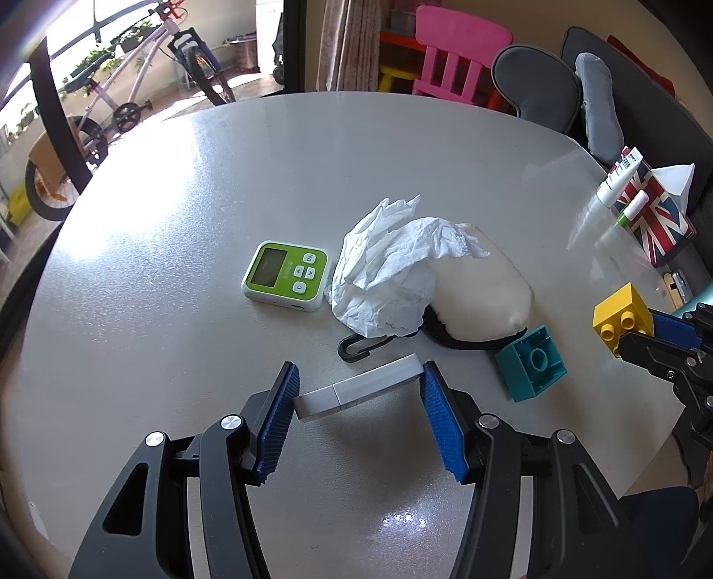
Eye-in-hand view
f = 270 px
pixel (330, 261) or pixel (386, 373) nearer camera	Pixel (386, 373).
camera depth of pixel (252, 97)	123.4 cm.
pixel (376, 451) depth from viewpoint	11.7 cm.
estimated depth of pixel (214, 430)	6.9 cm.
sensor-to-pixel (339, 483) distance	10.8 cm.
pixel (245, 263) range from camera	15.9 cm.
